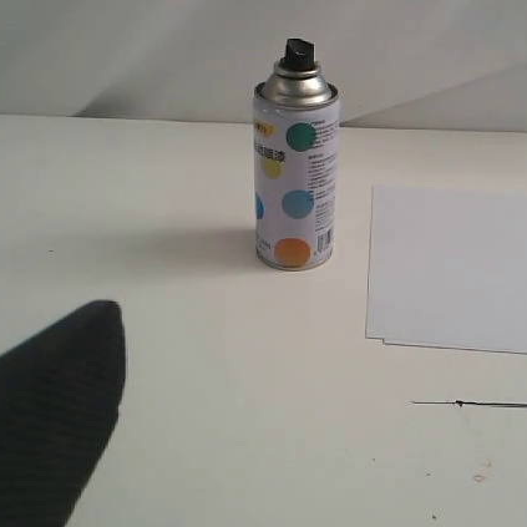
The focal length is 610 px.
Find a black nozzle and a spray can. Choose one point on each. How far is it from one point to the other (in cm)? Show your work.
Black nozzle: pixel (299, 51), depth ≈ 40.1 cm
Spray can: pixel (297, 105), depth ≈ 40.0 cm
Gap in the image plane ≈ 3.5 cm
Depth gap = 40.1 - 40.0 = 0.1 cm
Straight-line distance = √(gap in the image plane² + depth gap²) = √(3.5² + 0.1²) = 3.5 cm
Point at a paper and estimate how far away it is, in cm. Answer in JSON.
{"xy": [476, 272], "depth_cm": 47.0}
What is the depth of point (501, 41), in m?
0.65
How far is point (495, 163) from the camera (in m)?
0.64
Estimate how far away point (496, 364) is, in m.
0.39
